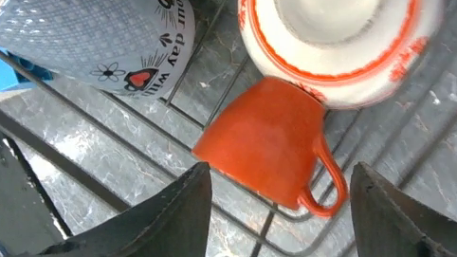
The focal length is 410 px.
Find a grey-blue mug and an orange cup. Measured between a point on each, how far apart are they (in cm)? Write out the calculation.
Grey-blue mug: pixel (82, 15), depth ≈ 18.6 cm
Orange cup: pixel (263, 145), depth ≈ 19.6 cm
Difference in the image plane ≈ 10.2 cm
Depth difference = 19.6 − 18.6 = 1.0 cm
Straight-line distance = √(difference in the image plane² + depth difference²) = √(10.2² + 1.0²) = 10.2 cm
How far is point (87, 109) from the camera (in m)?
0.30
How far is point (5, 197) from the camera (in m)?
0.33
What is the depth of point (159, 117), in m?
0.29
